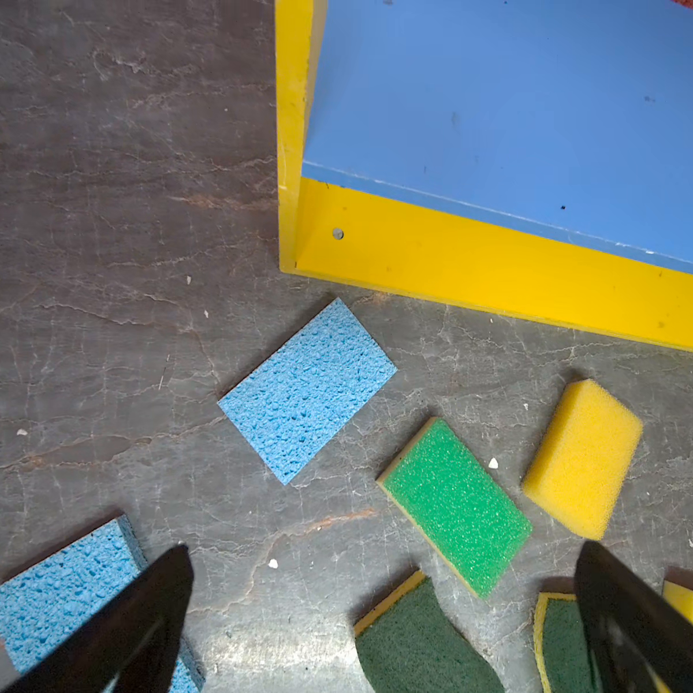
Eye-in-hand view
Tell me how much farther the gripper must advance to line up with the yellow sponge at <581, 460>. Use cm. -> 19 cm.
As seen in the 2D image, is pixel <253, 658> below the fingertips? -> Yes.
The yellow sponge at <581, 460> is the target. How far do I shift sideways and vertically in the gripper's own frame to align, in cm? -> Right 17 cm / down 14 cm.
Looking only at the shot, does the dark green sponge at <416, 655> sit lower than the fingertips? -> Yes.
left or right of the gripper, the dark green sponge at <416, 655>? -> Right.
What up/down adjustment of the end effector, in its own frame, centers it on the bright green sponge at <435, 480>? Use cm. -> Down 14 cm.
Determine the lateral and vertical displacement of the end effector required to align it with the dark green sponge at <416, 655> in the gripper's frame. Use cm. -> Right 2 cm / down 22 cm.
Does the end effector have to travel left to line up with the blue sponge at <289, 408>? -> Yes.
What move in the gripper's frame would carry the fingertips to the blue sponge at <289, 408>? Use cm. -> Left 7 cm / down 9 cm / forward 18 cm.
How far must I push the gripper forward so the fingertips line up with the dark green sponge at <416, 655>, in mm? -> 89 mm.
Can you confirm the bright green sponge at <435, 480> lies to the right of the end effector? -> Yes.
